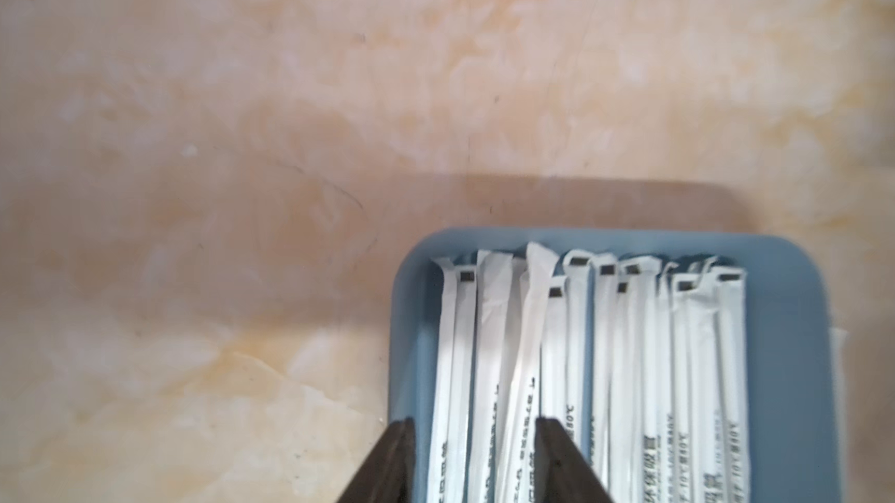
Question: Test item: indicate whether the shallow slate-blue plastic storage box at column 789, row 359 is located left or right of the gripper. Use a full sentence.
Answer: Compared with the jaws, the shallow slate-blue plastic storage box is off to the right.

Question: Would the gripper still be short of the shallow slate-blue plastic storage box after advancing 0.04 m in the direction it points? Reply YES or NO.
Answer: YES

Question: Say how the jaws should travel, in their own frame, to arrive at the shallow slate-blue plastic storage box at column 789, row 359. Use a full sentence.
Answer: Measured from the fingertips in the gripper frame, the shallow slate-blue plastic storage box at column 789, row 359 lies 0.146 m to the right, 0.029 m down and 0.057 m forward.

